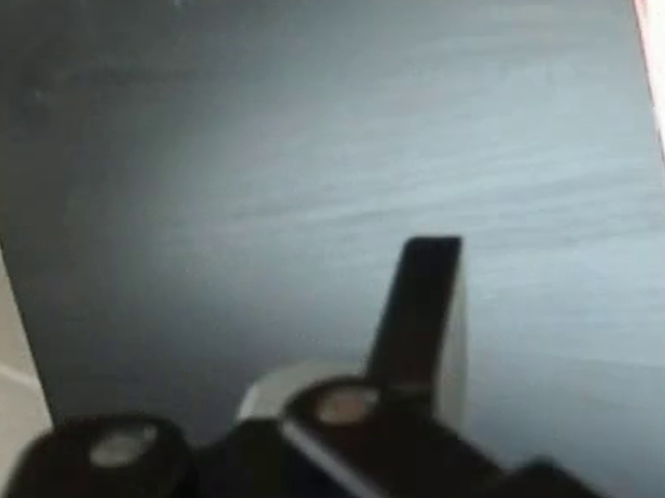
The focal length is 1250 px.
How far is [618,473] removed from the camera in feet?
1.74

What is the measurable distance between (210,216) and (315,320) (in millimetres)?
70

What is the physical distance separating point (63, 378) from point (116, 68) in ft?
0.57

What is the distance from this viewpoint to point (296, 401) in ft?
0.39

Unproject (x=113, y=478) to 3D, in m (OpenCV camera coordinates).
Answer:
(-0.017, 0.019, 0.110)

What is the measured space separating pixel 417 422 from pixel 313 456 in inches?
0.40

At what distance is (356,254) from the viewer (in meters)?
0.57

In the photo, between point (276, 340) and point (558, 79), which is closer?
point (558, 79)

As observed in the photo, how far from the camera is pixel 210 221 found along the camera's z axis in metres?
0.60

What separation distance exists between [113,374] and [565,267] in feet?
0.86

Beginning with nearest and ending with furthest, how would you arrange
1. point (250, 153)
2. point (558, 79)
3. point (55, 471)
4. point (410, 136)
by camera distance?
point (55, 471)
point (558, 79)
point (410, 136)
point (250, 153)

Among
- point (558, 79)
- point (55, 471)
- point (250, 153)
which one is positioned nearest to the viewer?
point (55, 471)

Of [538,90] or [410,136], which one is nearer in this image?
[538,90]

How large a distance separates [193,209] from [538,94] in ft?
0.62

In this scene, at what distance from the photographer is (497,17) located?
0.49m

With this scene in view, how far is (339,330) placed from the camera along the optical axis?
1.917ft

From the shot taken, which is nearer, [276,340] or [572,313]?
[572,313]

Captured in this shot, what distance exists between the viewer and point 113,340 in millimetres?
660

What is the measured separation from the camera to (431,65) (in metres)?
0.52

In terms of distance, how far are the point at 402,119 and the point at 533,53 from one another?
0.226ft

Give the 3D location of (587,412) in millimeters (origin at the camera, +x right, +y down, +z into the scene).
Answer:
(109, 70, 529)

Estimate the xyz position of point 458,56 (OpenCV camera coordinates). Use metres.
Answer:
(0.052, -0.079, 0.510)

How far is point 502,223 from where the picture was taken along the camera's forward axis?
0.52 meters
